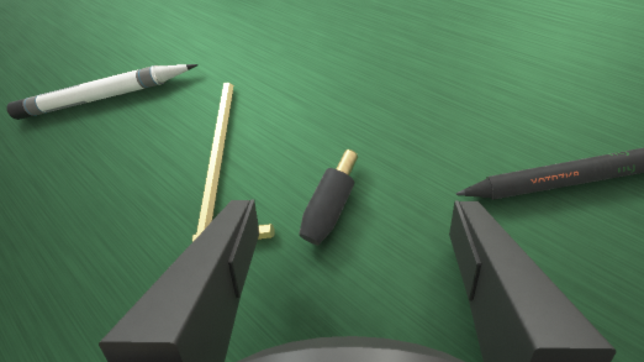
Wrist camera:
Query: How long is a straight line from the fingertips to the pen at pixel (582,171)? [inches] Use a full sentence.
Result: The pen at pixel (582,171) lies roughly 2.9 inches from the fingertips.
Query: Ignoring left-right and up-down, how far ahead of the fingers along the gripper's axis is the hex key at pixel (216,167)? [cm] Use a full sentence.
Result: Only counting the approach direction, the hex key at pixel (216,167) is forward of the fingertip plane by 3.8 centimeters.
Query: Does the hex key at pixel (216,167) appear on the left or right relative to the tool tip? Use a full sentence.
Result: In this image, the hex key at pixel (216,167) sits on the gripper's left.
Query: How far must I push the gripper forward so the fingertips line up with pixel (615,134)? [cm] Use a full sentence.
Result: Along where the gripper points, the separation between its tips and pixel (615,134) is 2.7 centimeters.
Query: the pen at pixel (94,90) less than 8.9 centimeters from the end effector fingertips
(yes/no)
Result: no
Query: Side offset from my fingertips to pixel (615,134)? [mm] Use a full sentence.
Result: The arm's lateral step to align the jaws with pixel (615,134) is 91 millimeters right.
